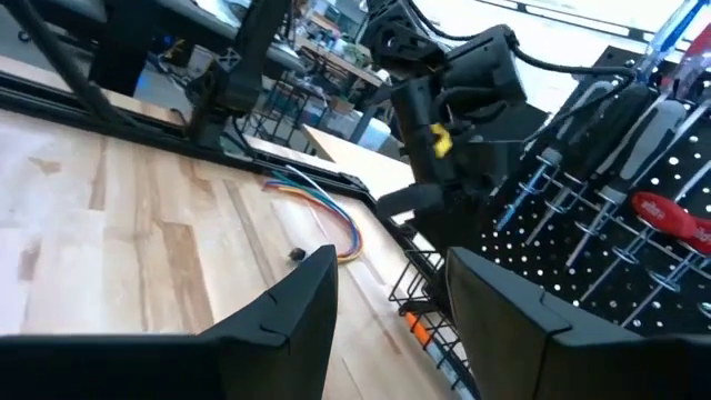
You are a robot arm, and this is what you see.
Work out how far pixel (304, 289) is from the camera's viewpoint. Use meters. 0.075 m
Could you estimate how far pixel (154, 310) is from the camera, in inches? 12.3 in
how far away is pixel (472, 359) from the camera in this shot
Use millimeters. 87 mm
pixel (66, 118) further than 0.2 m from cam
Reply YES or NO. YES
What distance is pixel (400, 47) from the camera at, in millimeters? 385 mm
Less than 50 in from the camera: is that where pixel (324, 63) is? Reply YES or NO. NO
